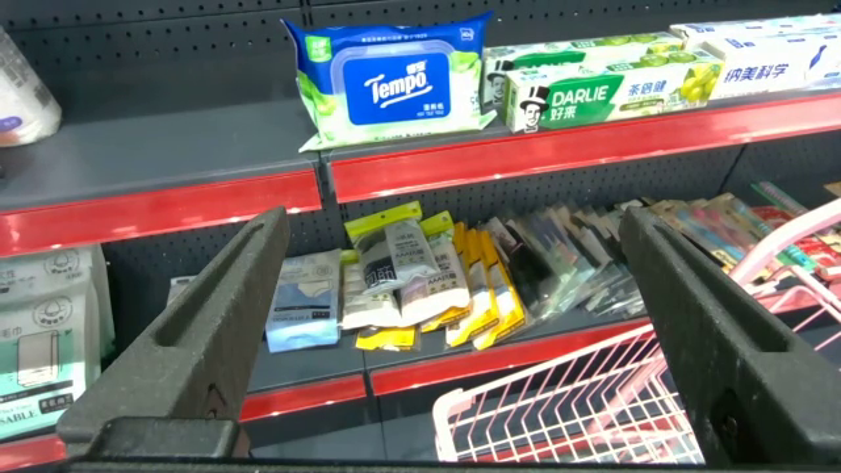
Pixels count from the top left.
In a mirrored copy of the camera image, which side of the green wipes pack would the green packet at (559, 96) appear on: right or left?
left

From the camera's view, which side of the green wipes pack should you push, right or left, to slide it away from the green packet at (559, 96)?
right

